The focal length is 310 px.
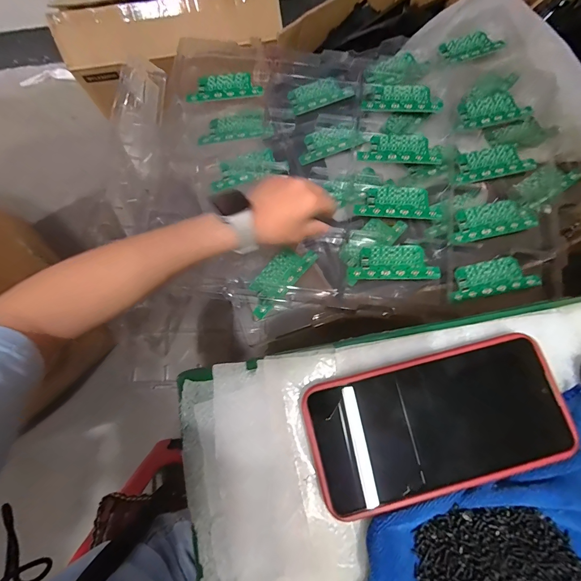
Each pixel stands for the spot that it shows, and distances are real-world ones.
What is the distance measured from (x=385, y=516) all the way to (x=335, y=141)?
1.788 ft

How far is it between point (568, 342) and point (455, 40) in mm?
643

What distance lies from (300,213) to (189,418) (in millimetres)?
242

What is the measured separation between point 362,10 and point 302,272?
611 mm

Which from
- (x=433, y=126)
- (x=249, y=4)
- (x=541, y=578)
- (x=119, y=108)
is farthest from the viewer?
(x=249, y=4)

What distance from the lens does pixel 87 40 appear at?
0.837m

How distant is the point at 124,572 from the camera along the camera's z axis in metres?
0.335

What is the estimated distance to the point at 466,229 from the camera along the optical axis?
0.498 meters

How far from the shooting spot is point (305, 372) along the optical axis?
0.213 metres

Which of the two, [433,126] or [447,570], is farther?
[433,126]

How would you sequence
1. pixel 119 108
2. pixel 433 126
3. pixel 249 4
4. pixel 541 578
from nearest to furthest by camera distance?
pixel 541 578, pixel 433 126, pixel 119 108, pixel 249 4

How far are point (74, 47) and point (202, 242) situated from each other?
3.005 feet

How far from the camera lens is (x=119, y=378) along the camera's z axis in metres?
0.938

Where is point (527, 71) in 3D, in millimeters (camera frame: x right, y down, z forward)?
(431, -397, 566)

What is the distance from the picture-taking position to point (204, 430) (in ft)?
0.678

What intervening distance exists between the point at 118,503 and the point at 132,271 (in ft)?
1.327

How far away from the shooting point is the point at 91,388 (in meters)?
0.941

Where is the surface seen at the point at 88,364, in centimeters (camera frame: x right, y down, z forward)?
(-58.6, 21.5, 90.6)

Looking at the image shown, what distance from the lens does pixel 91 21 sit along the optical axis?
32.06 inches

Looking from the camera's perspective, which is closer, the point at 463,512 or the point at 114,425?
the point at 463,512

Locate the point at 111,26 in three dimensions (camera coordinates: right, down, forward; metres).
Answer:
(-0.489, -0.721, 0.851)

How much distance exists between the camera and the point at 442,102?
54.1 cm

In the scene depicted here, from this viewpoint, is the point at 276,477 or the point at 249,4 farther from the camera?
the point at 249,4
